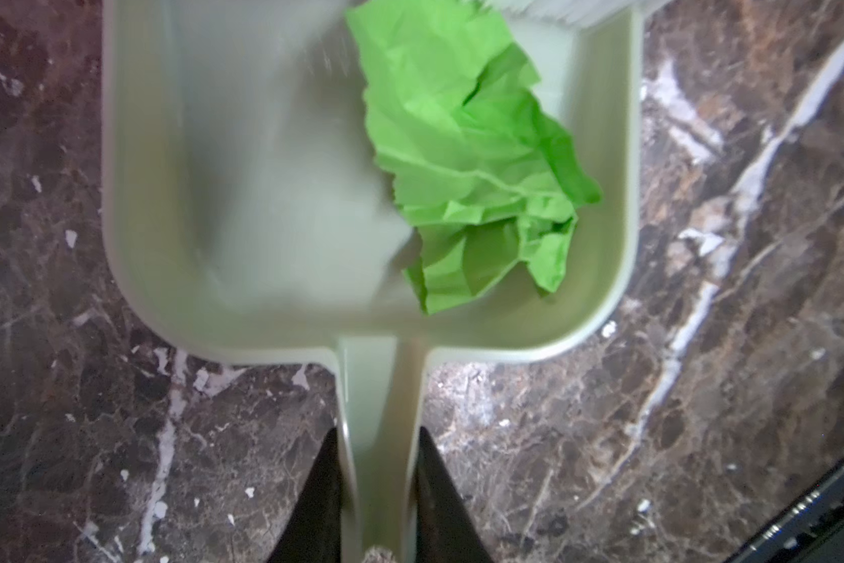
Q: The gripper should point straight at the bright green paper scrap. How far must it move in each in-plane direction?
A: 0.020 meters right and 0.092 meters up.
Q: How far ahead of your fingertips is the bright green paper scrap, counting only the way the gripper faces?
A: 0.034 meters.
